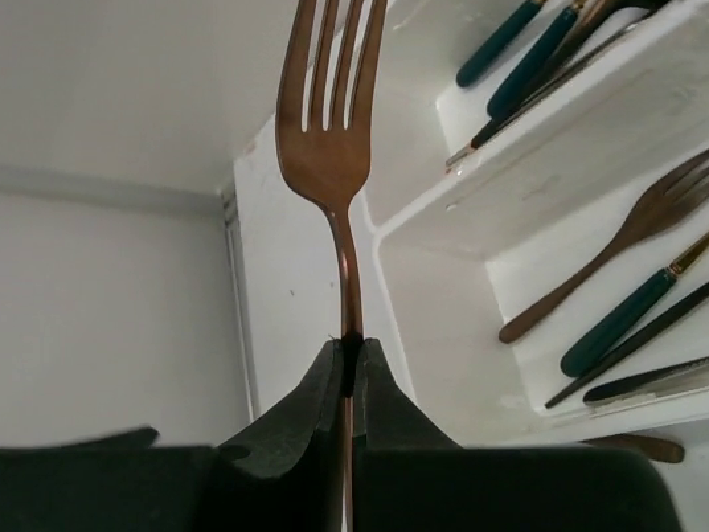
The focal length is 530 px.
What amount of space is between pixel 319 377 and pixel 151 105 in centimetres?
59.0

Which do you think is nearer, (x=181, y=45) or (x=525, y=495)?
(x=525, y=495)

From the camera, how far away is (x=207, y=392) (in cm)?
75.7

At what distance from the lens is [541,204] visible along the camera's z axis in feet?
1.008

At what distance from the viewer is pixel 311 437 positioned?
0.259 ft

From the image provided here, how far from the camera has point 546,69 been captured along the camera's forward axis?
32.3cm

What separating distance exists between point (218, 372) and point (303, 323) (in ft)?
0.886

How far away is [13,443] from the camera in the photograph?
60.0 cm

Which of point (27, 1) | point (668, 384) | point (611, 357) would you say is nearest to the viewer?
point (668, 384)

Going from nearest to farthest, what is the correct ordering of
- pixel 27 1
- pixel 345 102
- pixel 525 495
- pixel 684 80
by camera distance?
pixel 525 495 → pixel 345 102 → pixel 684 80 → pixel 27 1

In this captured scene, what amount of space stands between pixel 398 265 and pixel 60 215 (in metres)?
0.600

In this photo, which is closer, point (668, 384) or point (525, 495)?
point (525, 495)

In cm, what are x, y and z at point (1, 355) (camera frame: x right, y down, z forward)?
(-41.8, 10.6, 62.7)

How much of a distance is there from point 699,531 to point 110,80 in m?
0.630

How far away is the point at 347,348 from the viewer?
132 mm

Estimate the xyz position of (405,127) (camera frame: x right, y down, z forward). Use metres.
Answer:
(0.038, -0.101, 0.385)

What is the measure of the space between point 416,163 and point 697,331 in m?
0.207

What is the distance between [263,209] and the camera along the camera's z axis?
26.33 inches

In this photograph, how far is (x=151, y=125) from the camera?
0.646 m

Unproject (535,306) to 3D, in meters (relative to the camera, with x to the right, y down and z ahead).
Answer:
(0.114, 0.025, 0.324)

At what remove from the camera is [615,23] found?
295mm

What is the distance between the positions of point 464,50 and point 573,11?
0.274 ft

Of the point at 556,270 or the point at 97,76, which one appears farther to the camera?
the point at 97,76
